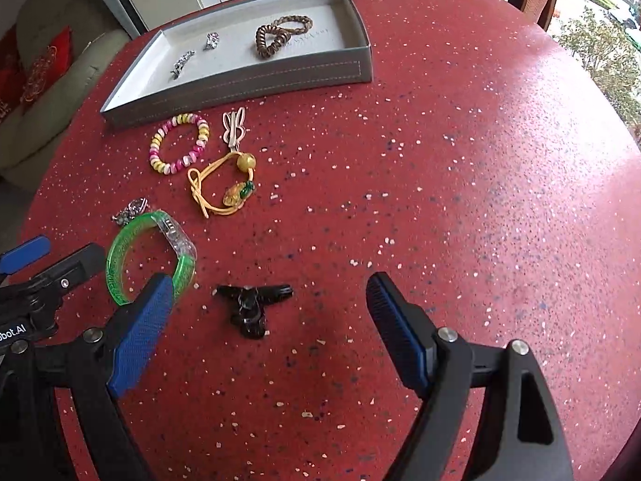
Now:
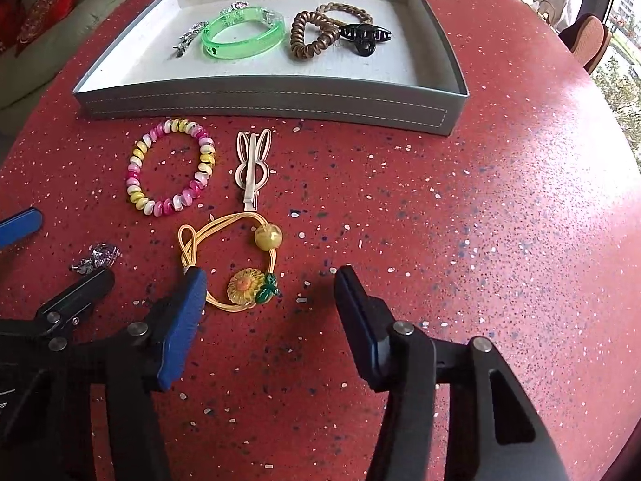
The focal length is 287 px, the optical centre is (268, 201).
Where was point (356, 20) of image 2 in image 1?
[301, 25]
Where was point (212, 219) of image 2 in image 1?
[210, 164]
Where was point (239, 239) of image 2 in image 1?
[229, 172]
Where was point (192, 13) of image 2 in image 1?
[180, 47]
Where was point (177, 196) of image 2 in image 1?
[185, 156]
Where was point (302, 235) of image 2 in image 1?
[270, 159]
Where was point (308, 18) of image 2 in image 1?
[266, 30]
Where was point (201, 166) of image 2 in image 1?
[200, 136]
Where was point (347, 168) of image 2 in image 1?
[297, 117]
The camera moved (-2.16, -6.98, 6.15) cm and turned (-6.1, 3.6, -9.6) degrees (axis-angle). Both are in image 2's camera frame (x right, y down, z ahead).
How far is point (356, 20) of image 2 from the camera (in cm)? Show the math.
Match in image 1: (301, 25)
Lens distortion: too large to triangulate
Estimated depth: about 22.1 cm
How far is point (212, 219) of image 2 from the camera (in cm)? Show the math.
Match in image 1: (210, 164)
Lens distortion: small
Without the rotation = (210, 164) rotated by (6.1, -3.6, 9.6) degrees = (199, 121)
Disparity in y = 121 - 219 = -98 px
Pixels from centre = 121 - 201 = -80 px
Depth = (focal length * move down - pixels from centre * move ahead) / disparity = (287 * (-6.98) - (-80) * 6.15) / (-98) = (-2003.26 - (-492)) / (-98) = -1511.26 / (-98) = 15.4 cm
